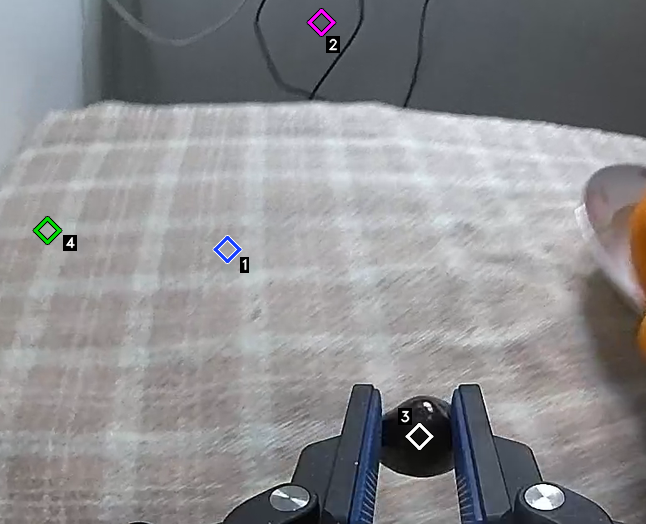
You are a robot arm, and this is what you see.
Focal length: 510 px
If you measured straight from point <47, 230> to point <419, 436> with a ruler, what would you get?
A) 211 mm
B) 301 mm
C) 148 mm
A)
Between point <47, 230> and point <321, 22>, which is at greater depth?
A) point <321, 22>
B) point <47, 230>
A)
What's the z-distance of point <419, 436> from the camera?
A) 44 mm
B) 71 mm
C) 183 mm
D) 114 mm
D)
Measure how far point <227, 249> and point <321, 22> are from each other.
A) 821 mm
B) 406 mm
B)
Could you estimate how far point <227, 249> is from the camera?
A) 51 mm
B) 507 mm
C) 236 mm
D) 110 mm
C)
